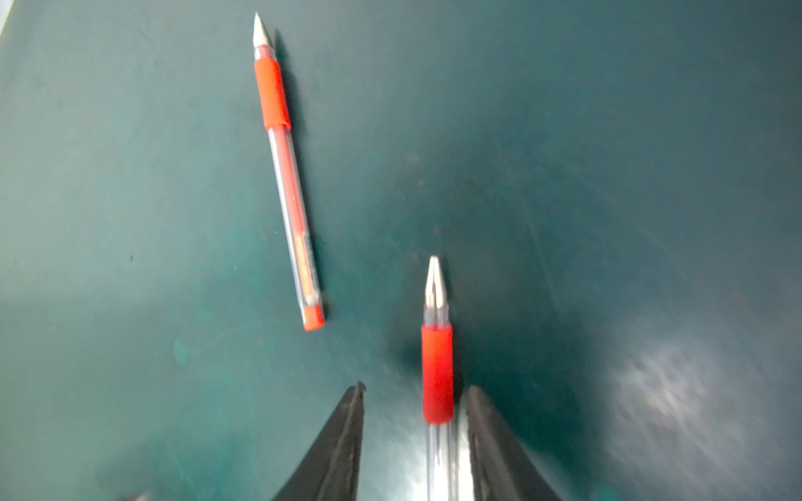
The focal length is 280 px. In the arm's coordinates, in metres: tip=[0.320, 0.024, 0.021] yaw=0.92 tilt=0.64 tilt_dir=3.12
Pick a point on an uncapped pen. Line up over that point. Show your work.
Uncapped pen: pixel (437, 373)
Spot straight below the gripper: (418, 396)
Gap right in the picture ≈ 0.008 m
Gap up in the picture ≈ 0.008 m
Picture right, in the arm's axes = (cos(yaw), sin(yaw)) = (cos(0.92), sin(0.92)) = (0.606, 0.796)
Picture up, in the arm's axes = (-sin(yaw), cos(yaw)) = (-0.796, 0.606)
Move = gap right * picture right + gap up * picture up = 0.008 * (0.606, 0.796) + 0.008 * (-0.796, 0.606) = (-0.002, 0.011) m
Goal = tip + move = (0.320, 0.024) + (-0.002, 0.011) = (0.318, 0.035) m
Distance to move = sqrt((-0.002)^2 + 0.011^2) = 0.011 m
Lined up before moving (within 0.02 m)? 0.011 < 0.02, so yes
